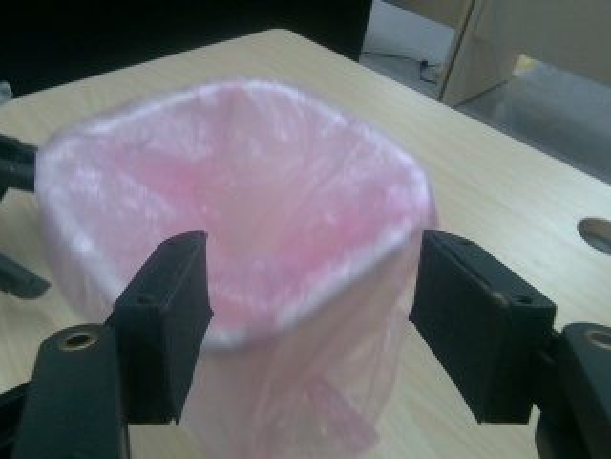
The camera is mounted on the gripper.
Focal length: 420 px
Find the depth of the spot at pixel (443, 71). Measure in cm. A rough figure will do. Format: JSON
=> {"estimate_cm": 169}
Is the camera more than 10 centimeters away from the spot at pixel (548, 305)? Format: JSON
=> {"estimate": false}
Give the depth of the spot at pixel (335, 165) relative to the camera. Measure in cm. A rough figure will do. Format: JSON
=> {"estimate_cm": 20}
